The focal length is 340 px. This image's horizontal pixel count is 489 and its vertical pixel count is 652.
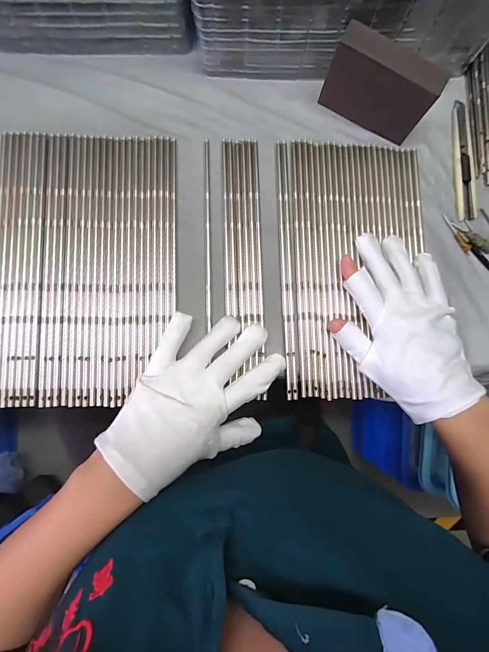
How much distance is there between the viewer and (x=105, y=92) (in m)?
0.334

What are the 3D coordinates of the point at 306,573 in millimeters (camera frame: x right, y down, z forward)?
(34, 136, 186)

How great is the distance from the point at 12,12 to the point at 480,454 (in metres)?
0.544

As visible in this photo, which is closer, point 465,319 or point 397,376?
point 397,376

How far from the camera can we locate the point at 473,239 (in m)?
0.343

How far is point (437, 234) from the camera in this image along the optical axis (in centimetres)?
34.1

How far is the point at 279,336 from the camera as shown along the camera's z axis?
1.063 feet

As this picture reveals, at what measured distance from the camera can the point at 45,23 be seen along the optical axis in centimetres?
30.6

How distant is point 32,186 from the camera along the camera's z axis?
1.045 ft

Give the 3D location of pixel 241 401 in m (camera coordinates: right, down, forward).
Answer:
(-0.002, 0.065, 0.291)

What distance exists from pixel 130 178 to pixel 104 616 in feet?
1.105

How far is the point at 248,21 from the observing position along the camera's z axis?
0.291 metres

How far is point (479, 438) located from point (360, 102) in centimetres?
32.2

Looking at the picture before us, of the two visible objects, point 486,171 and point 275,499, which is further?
point 486,171

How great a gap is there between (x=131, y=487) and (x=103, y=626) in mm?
76

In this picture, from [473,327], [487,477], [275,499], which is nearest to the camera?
[275,499]

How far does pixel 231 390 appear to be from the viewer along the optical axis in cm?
29.2

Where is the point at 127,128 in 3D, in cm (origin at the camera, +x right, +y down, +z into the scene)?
(-11.5, -19.4, 33.4)

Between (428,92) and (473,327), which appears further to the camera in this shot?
(473,327)

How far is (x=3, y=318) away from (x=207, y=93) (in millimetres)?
291

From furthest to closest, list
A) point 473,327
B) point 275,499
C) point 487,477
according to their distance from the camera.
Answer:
point 473,327 > point 487,477 > point 275,499

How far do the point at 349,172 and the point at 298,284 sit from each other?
0.415 ft

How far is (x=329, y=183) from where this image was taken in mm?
339
